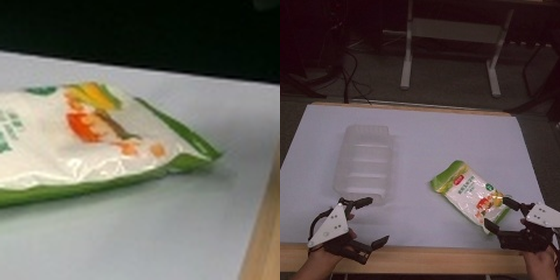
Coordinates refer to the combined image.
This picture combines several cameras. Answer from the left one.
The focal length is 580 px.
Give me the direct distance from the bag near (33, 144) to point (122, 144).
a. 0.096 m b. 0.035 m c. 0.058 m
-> c. 0.058 m
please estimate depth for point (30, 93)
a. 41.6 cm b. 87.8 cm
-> a. 41.6 cm
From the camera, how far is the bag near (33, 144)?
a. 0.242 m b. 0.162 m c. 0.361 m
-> c. 0.361 m
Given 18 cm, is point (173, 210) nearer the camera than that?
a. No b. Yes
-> a. No
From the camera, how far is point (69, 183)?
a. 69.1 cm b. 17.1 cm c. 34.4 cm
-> c. 34.4 cm
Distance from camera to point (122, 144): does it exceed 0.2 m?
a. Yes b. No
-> a. Yes
